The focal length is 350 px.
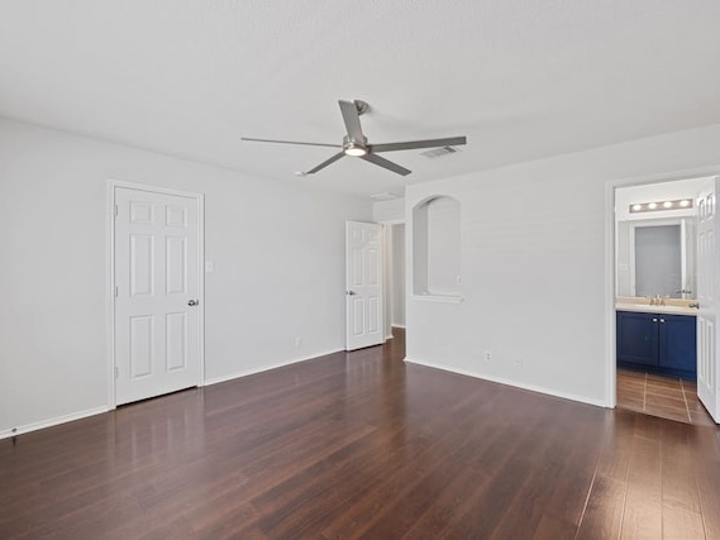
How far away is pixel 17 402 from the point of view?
3011mm

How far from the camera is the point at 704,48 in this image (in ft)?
6.04

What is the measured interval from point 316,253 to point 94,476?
3559 mm

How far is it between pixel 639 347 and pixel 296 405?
169 inches

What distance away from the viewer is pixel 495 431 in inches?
114

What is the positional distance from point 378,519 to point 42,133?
3.97m

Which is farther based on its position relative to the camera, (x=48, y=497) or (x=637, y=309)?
(x=637, y=309)

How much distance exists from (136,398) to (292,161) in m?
2.95

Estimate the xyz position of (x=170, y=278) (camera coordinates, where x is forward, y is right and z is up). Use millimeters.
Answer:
(3892, -2045, -94)

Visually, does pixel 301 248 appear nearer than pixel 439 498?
No

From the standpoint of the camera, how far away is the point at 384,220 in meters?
6.16

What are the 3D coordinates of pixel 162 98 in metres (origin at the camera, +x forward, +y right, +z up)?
(2.53, -1.38, 1.21)

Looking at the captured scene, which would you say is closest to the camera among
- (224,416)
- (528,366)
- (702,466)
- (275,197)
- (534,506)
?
(534,506)

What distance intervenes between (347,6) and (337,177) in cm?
305

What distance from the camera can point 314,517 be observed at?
76.5 inches

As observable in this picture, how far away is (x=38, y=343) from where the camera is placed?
3.11 m

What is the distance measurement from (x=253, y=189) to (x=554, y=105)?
11.4ft

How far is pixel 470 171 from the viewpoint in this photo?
4.30 meters

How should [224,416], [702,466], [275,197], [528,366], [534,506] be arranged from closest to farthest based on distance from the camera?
[534,506]
[702,466]
[224,416]
[528,366]
[275,197]

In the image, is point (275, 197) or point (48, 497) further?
point (275, 197)

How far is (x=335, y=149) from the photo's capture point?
3.58 m

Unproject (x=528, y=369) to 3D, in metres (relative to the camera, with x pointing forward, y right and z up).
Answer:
(3.90, 1.89, -1.12)

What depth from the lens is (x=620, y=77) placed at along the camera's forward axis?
214cm
